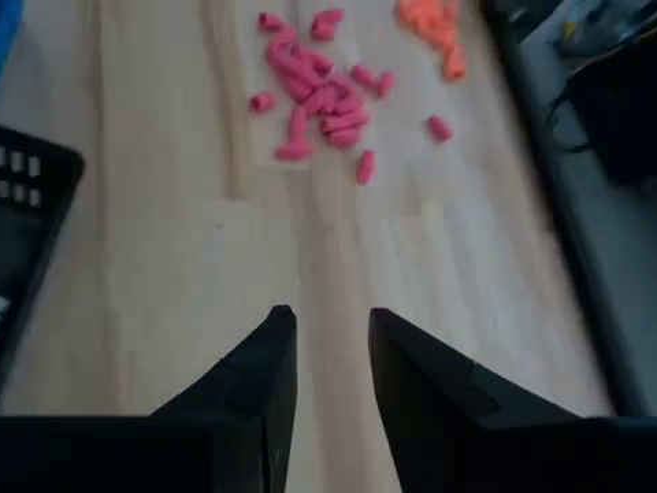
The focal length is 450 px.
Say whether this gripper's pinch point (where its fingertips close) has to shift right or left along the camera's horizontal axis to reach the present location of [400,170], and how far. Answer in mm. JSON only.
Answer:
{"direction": "right", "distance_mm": 55}

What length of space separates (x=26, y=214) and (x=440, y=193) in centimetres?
29.5

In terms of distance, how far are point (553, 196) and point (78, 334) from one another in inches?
16.39

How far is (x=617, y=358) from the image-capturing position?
1.288 ft

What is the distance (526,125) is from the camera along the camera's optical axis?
18.23 inches

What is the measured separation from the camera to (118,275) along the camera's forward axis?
0.748ft

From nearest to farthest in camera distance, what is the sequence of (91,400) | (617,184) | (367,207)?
(91,400) < (367,207) < (617,184)

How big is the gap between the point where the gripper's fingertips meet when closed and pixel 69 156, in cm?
14.7

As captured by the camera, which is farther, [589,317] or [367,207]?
[589,317]

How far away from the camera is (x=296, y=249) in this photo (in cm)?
28.9

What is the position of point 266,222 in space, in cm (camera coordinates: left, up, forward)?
(4.1, 1.5, 28.4)

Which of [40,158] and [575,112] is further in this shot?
[575,112]

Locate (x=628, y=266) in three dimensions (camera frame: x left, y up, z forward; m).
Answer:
(-1.375, -0.092, 2.136)

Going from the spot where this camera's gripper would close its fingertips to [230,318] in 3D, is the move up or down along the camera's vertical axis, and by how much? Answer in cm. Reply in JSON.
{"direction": "down", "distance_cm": 2.2}

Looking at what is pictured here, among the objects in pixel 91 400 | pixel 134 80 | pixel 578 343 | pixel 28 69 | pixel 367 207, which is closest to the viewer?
pixel 91 400

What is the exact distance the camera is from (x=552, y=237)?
431mm

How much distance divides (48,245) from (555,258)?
40.8cm

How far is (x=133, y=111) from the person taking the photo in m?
0.262

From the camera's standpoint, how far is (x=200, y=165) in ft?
0.898

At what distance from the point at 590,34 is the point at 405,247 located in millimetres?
3175

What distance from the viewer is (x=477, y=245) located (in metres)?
0.377

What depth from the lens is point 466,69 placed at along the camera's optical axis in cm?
45.5

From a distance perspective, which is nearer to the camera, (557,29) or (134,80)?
(134,80)

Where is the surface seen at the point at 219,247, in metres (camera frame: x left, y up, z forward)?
(0.066, 0.000, 0.263)

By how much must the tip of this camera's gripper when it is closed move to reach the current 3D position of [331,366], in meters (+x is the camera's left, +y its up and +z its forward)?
(0.000, -0.055, 0.164)

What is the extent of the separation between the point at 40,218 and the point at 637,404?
17.98 inches

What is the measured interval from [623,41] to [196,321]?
104.49 inches
